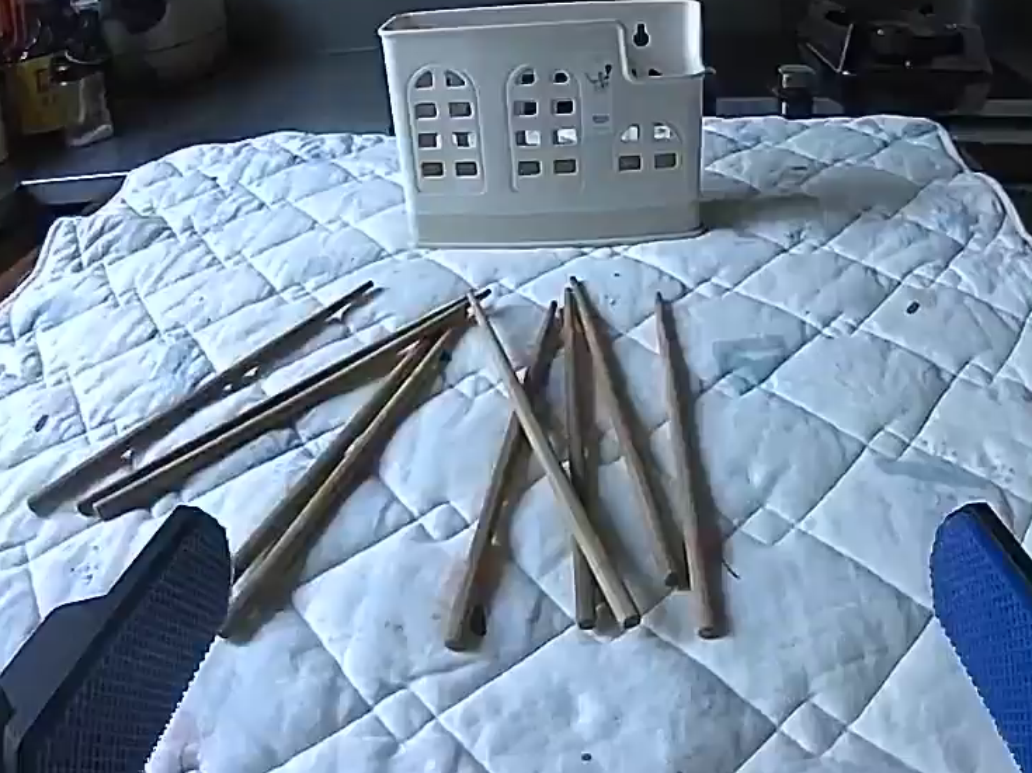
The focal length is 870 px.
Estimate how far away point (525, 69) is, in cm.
50.0
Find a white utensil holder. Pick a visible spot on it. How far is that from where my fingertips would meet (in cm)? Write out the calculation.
Where the fingertips would meet: at (578, 510), depth ≈ 12.9 cm
White utensil holder: at (548, 124), depth ≈ 51.4 cm
Ahead = object depth − fingertip depth = 51.4 − 12.9 = 38.5 cm
Right of the fingertips ≈ -1.5 cm
Down from the fingertips ≈ -12.5 cm
Distance = √(ahead² + right² + down²) = √(38.5² + (-1.5)² + (-12.5)²) = 40.5 cm
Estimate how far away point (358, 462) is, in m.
0.36
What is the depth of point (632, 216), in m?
0.54
